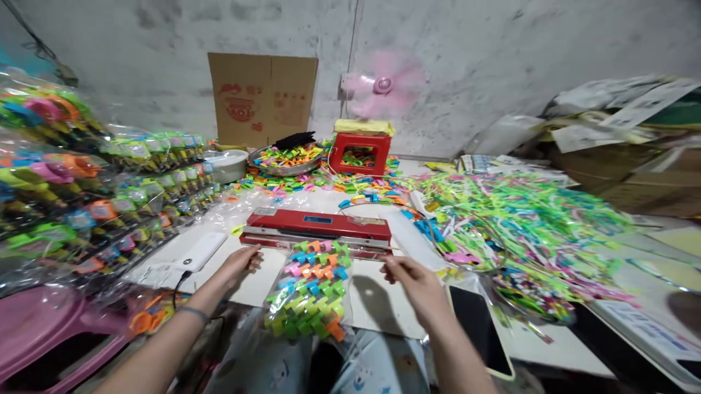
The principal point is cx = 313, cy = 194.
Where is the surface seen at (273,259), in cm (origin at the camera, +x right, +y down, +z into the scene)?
(-11.7, 25.3, 49.8)

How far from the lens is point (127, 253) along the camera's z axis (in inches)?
17.73

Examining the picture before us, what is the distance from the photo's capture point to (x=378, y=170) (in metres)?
0.887

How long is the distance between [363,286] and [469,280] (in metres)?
0.280

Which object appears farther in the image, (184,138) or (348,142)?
(348,142)

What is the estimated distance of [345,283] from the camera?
33.8 cm

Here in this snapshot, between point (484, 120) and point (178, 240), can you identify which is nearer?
point (178, 240)

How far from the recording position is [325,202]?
0.739m

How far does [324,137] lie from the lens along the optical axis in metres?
1.223

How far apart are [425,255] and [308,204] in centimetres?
44.2

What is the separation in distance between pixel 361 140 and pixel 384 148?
0.122 m

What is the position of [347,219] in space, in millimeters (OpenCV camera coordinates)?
(108, 107, 533)

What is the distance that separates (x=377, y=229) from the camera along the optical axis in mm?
509

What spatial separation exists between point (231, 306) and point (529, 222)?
1253mm

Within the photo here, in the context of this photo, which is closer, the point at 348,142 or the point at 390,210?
the point at 390,210

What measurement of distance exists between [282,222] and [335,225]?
16.3 cm

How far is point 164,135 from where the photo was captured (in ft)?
1.558

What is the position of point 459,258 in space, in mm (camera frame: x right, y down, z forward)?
(432, 250, 501)

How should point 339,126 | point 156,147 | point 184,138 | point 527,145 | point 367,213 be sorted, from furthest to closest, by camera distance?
point 527,145
point 339,126
point 367,213
point 184,138
point 156,147

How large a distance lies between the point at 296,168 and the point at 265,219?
0.376 meters

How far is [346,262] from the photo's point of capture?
0.381 metres

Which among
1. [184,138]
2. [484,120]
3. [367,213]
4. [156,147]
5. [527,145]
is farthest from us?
[484,120]

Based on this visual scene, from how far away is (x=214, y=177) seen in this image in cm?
65.5
